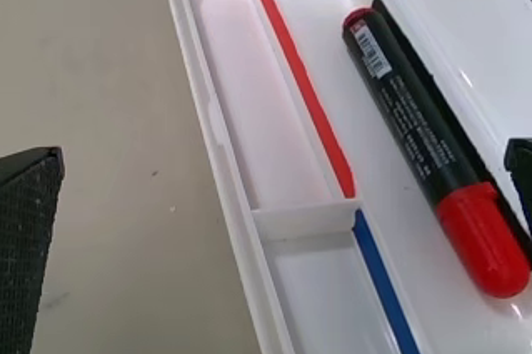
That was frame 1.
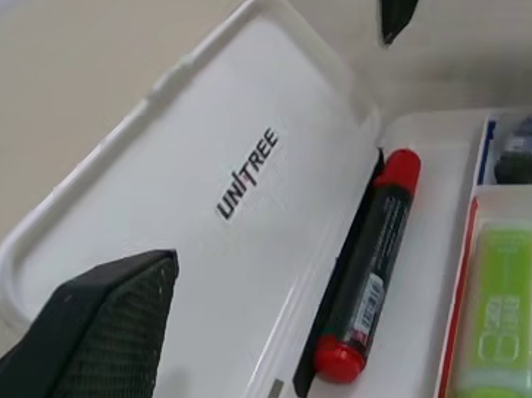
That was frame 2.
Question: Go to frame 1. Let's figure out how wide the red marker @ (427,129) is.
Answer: That'd be about 1.7 cm.

